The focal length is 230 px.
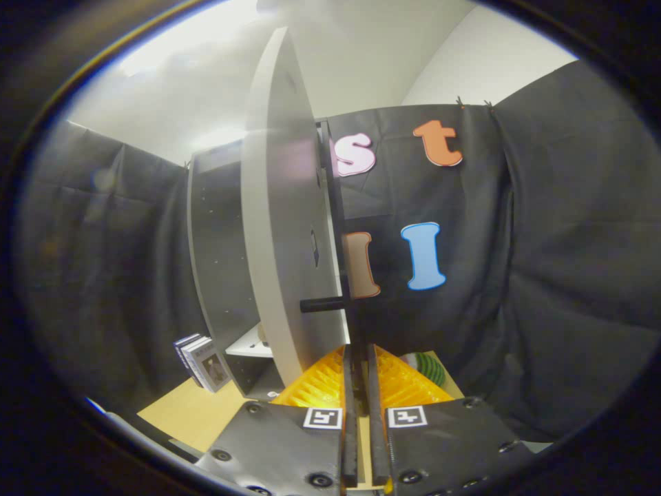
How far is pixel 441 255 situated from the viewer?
817mm

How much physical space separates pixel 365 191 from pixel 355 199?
2.15 inches

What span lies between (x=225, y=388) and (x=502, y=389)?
1344mm

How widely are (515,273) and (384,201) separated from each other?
66.4 centimetres

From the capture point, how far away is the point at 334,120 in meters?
0.880

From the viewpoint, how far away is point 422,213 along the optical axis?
0.825 meters

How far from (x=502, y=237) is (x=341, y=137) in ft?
2.777

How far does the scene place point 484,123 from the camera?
2.283 feet

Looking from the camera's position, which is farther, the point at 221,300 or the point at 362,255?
the point at 362,255

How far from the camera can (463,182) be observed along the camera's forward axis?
0.770 metres

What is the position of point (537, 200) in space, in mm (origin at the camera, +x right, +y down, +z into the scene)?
(759, -223, 560)

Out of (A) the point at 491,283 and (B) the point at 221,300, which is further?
(A) the point at 491,283

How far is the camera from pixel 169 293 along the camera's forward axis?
36.85 inches

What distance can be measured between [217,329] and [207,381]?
0.407 metres

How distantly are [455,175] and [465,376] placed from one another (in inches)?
44.97

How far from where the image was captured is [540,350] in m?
0.510

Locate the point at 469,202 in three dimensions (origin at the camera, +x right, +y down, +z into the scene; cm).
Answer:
(55.3, -21.8, 76.9)

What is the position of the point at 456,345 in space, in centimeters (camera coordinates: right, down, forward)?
(56.0, 51.2, 82.2)

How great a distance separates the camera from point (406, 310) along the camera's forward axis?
0.867m

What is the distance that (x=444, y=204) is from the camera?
2.626 feet
